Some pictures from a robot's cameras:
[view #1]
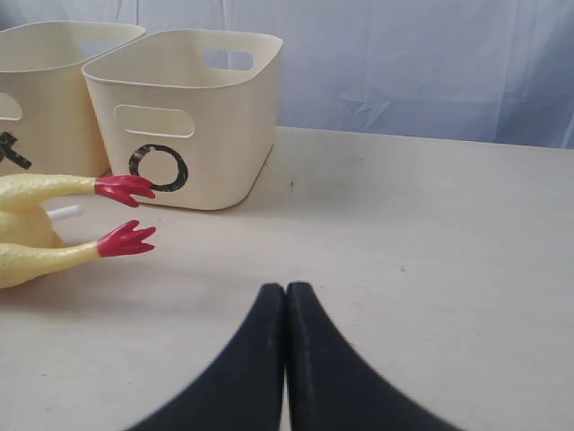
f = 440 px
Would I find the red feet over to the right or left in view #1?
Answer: left
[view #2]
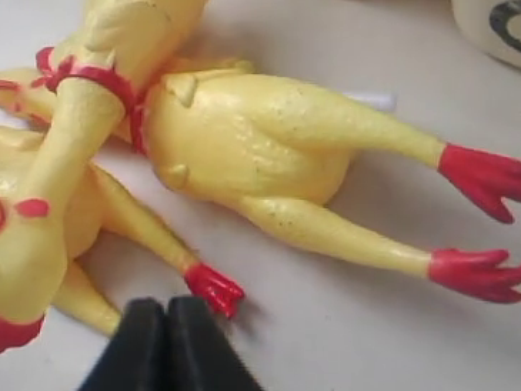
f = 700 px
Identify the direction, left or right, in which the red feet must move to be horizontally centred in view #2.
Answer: left
